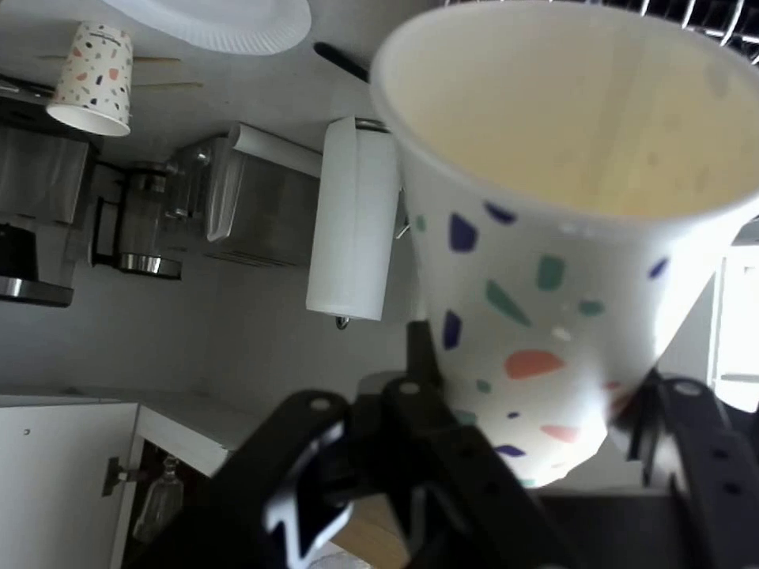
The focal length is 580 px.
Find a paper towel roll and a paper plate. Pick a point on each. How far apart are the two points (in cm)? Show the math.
Paper towel roll: pixel (358, 190), depth ≈ 84.7 cm
Paper plate: pixel (232, 26), depth ≈ 62.9 cm
Difference across the image ≈ 18.6 cm
Depth difference = 84.7 - 62.9 = 21.8 cm
Distance = sqrt(difference across the image^2 + depth difference^2) = sqrt(18.6^2 + 21.8^2) = 28.7 cm
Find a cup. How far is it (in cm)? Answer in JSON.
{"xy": [88, 105], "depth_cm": 65.0}
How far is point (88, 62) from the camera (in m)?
0.657
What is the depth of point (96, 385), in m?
1.347
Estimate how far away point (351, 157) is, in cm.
85.4
